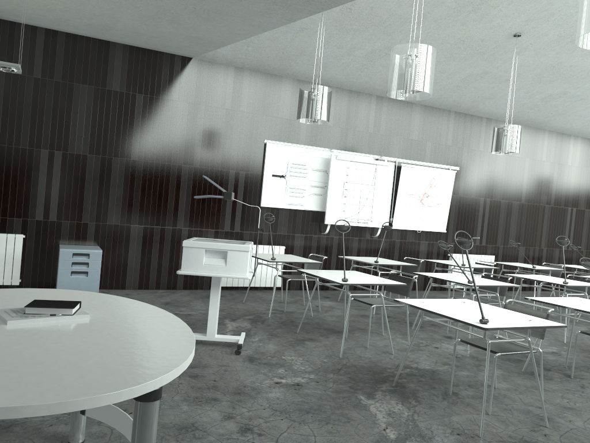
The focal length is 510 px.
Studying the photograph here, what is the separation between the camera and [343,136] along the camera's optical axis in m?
8.23

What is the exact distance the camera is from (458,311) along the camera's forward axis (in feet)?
11.2

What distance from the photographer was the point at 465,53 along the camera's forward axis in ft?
24.2

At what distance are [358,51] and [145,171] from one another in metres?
3.40

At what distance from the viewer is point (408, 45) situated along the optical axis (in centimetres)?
401

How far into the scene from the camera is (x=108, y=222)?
6745mm

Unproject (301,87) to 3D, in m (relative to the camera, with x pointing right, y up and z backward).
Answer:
(0.07, 1.47, -5.62)

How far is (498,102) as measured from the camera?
8953 millimetres

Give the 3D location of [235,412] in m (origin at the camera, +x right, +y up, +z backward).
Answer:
(-0.36, -1.16, -3.12)

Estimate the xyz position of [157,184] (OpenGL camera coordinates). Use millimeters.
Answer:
(-1888, 508, -6990)

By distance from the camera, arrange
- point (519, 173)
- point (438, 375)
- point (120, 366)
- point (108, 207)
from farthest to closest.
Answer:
1. point (519, 173)
2. point (108, 207)
3. point (438, 375)
4. point (120, 366)

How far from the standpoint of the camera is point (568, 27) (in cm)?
688

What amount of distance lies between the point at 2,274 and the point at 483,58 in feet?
23.4

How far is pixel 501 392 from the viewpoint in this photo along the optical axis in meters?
3.86

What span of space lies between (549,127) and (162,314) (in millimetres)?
9927

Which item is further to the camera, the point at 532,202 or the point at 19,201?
the point at 532,202

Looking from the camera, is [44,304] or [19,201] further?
[19,201]

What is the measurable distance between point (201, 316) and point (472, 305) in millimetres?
3025

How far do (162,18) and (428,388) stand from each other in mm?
3952

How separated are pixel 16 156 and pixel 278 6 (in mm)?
4229

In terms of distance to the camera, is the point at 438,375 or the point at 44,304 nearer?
the point at 44,304

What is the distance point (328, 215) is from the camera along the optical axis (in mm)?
7909

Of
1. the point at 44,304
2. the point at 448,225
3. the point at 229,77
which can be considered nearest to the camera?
the point at 44,304
